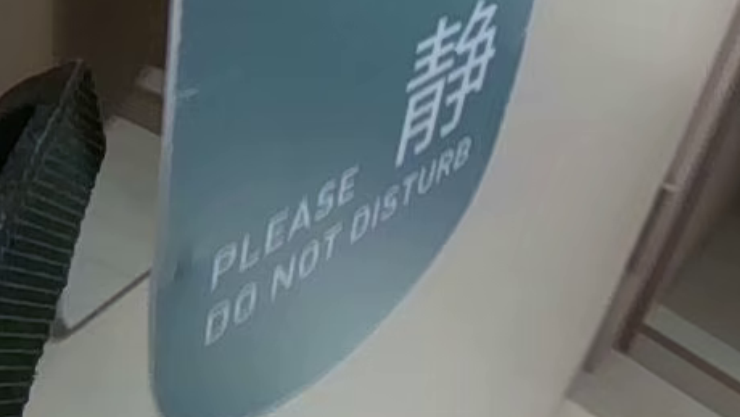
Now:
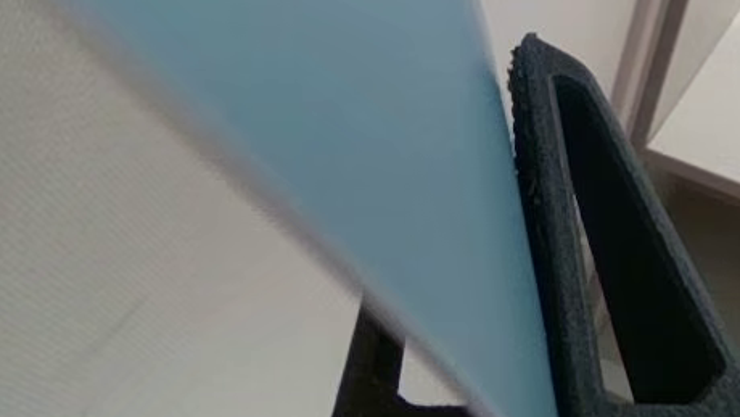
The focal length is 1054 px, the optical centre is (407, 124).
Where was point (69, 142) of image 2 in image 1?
out of view
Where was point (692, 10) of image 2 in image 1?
out of view
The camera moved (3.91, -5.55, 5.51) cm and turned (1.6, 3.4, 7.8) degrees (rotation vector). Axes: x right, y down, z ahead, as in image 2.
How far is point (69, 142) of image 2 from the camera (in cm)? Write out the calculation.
Same point in image 1: out of view, so can't triangulate
Estimated depth ≈ 23.1 cm
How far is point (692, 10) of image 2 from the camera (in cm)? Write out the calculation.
Same point in image 1: out of view, so can't triangulate
Estimated depth ≈ 103.8 cm
